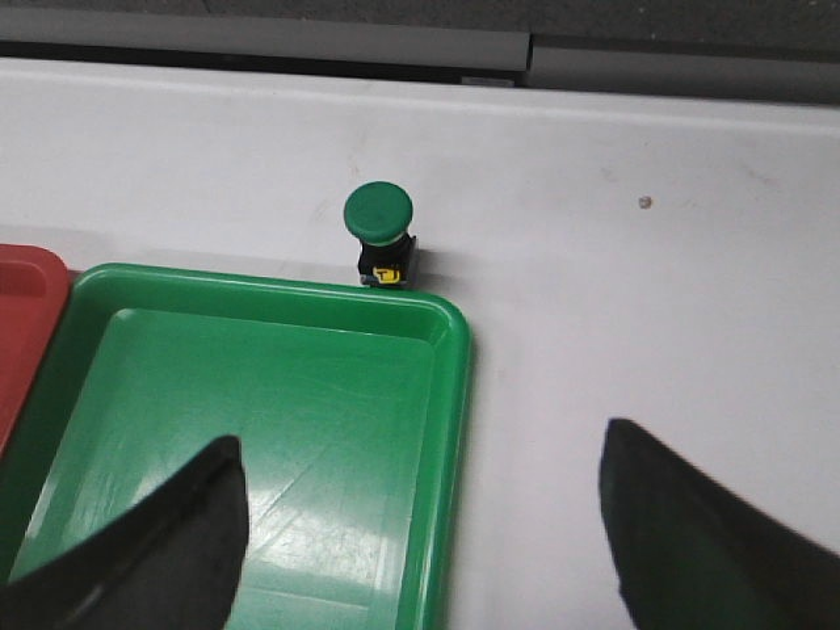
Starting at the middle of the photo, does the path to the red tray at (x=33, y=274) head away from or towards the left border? towards
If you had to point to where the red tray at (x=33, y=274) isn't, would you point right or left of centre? right
